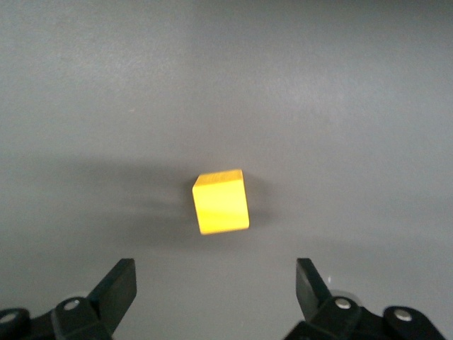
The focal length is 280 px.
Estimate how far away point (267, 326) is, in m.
0.35
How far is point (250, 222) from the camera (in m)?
0.33
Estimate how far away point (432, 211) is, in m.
0.32
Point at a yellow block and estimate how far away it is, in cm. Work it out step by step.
Position in the image: (219, 191)
Edge pixels: (195, 205), (245, 198)
Size in pixels = sqrt((245 - 195)^2 + (205 - 198)^2) = 50 px
True size ≈ 4.9 cm
Depth = focal length * true size / size in pixels = 280 * 4.9 / 50 = 27.4 cm
